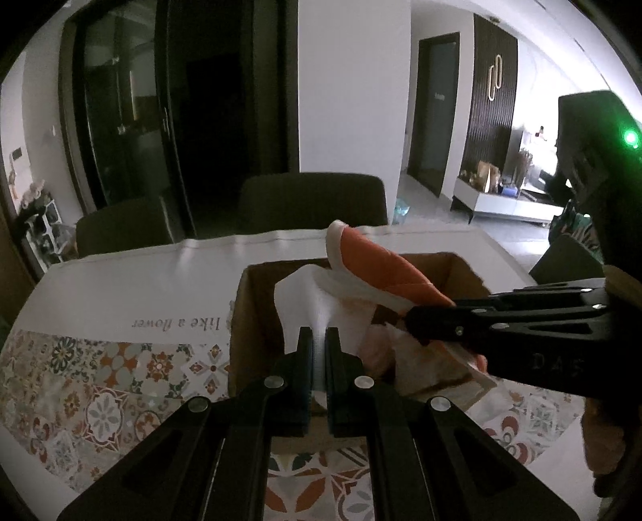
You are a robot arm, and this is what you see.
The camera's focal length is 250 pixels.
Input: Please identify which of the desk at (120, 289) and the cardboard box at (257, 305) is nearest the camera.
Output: The cardboard box is the nearer one.
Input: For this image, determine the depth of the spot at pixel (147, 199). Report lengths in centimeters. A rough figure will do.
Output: 52 cm from the camera.
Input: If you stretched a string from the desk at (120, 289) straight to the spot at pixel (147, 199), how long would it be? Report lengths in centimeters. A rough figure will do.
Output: They're about 26 cm apart.
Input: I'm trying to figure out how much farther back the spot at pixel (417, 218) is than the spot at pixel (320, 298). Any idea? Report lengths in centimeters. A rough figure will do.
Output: I'd say 208 cm.
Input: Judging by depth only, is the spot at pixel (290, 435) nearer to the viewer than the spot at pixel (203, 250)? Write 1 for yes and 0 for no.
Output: 1
